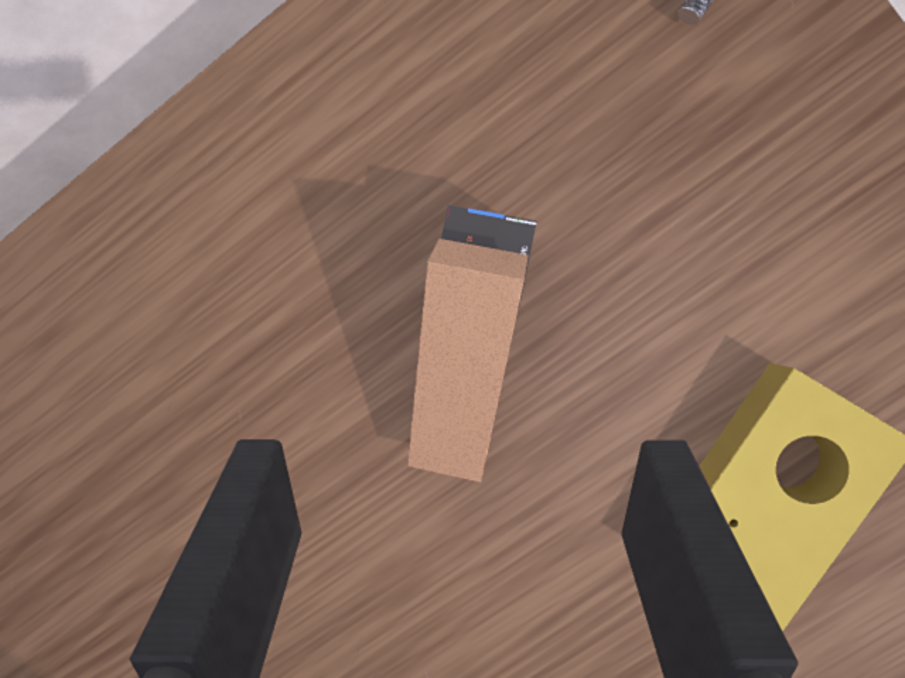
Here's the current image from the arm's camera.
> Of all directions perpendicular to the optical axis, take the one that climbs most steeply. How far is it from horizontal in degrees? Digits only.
6
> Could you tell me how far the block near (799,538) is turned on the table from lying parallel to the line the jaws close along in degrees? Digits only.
58
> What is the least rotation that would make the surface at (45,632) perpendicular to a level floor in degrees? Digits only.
90
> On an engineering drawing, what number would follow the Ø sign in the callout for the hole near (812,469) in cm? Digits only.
3.7
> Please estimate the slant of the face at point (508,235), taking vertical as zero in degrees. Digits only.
90
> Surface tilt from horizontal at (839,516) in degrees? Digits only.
0
